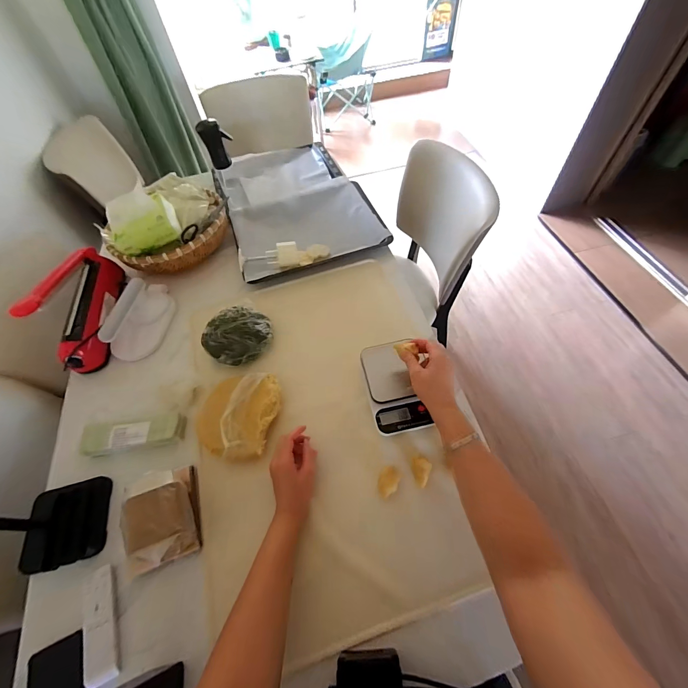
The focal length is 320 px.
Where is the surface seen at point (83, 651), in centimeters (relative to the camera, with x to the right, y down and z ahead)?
(-35.3, 41.7, 43.4)

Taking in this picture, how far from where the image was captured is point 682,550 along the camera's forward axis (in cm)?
102.6

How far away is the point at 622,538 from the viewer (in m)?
1.039

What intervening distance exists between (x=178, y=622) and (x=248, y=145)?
160.0cm

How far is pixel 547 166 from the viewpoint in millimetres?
1805

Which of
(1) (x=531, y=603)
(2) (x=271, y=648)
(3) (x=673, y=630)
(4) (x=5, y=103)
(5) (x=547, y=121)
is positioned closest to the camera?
(1) (x=531, y=603)

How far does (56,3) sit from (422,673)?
2186 millimetres

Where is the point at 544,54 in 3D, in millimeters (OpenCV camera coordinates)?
(1084, -1563, 1729)

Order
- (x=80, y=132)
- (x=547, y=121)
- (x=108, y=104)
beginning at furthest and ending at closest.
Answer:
(x=547, y=121) > (x=108, y=104) > (x=80, y=132)

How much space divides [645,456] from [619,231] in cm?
126.5

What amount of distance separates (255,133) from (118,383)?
1.229 m

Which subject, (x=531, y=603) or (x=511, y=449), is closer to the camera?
(x=531, y=603)

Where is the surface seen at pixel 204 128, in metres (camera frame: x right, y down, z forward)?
(-0.339, -0.524, 0.780)

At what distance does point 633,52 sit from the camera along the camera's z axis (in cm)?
141.1

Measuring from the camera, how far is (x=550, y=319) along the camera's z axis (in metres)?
1.468

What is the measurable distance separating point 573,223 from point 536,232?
0.751 ft

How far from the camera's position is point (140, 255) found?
760mm

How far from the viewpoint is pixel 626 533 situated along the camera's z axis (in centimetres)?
107.6

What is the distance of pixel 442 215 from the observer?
972 mm

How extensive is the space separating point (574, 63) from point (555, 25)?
0.250 metres

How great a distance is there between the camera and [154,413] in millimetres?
600

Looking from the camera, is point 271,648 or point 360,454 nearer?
point 271,648

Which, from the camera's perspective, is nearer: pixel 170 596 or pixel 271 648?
pixel 271 648
